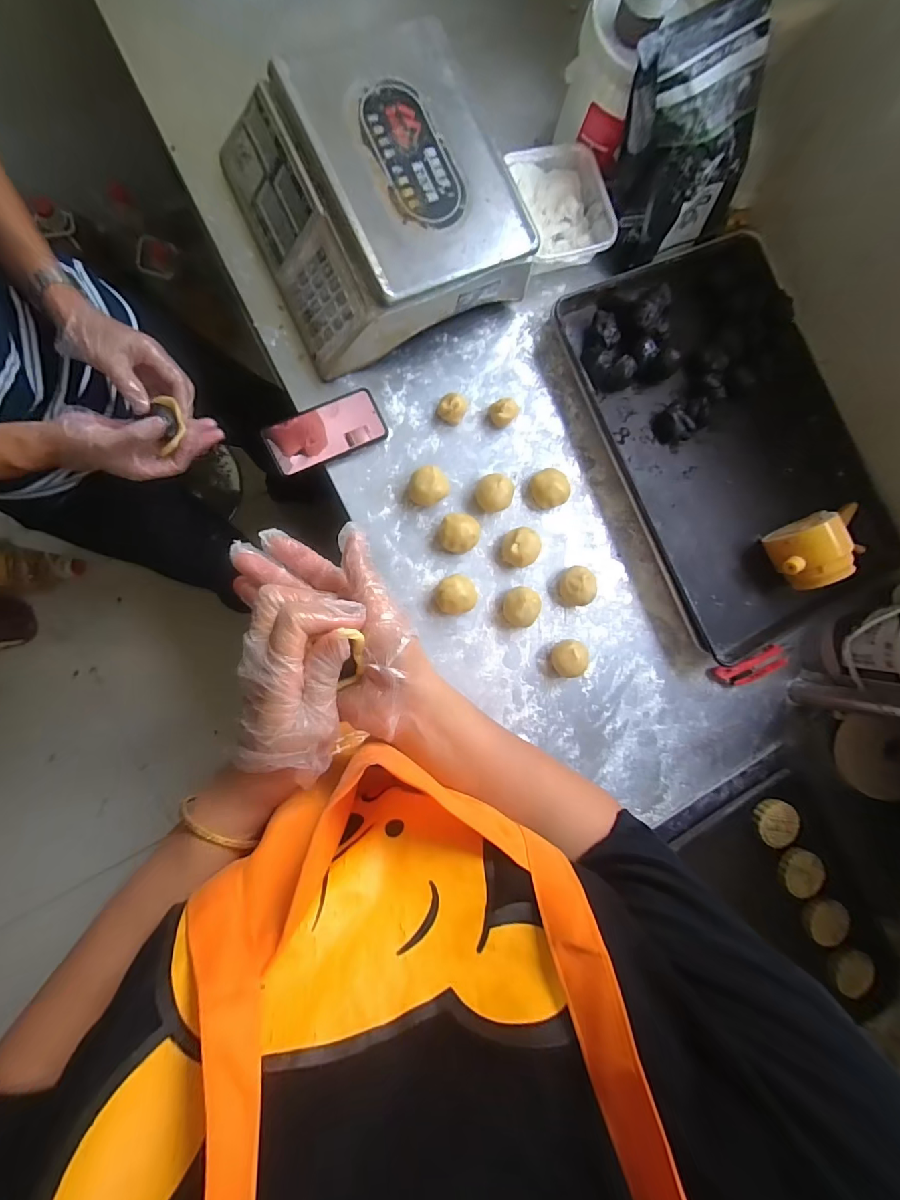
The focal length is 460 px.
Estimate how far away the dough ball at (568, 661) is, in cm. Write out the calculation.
Edge pixels: (547, 659), (590, 659)
Actual size across the line of sight ~ 6.4 cm
Size in the image = 590 - 547 = 43 px
Distance from the camera = focal length * actual size / size in the image = 460 * 6.4 / 43 = 68.5 cm
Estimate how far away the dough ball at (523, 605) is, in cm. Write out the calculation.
Edge pixels: (520, 586), (520, 629)
Actual size across the line of sight ~ 6.4 cm
Size in the image = 629 - 586 = 43 px
Distance from the camera = focal length * actual size / size in the image = 460 * 6.4 / 43 = 68.5 cm
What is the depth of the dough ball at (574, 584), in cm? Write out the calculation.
Edge pixels: (577, 566), (577, 607)
Actual size across the line of sight ~ 6.3 cm
Size in the image = 607 - 566 = 41 px
Distance from the camera = focal length * actual size / size in the image = 460 * 6.3 / 41 = 70.7 cm
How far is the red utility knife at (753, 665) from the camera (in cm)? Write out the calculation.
Edge pixels: (714, 682), (788, 653)
Actual size across the line of sight ~ 12.9 cm
Size in the image = sqrt((788 - 714)**2 + (682 - 653)**2) = 79 px
Distance from the camera = focal length * actual size / size in the image = 460 * 12.9 / 79 = 75.1 cm
